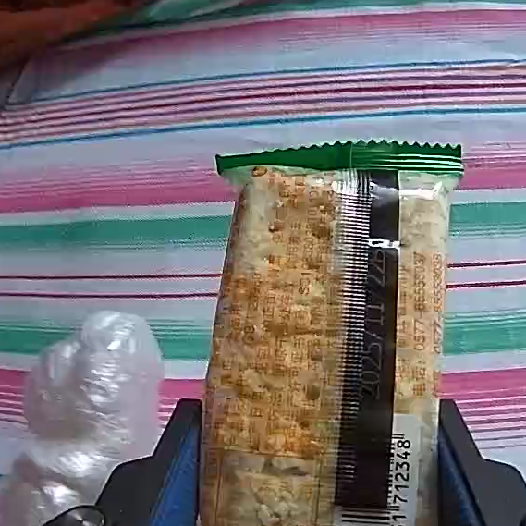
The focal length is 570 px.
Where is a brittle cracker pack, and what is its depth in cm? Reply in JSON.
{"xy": [333, 356], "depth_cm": 11.0}
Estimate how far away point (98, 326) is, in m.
0.152
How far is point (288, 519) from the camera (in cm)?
9.8
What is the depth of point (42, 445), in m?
0.135
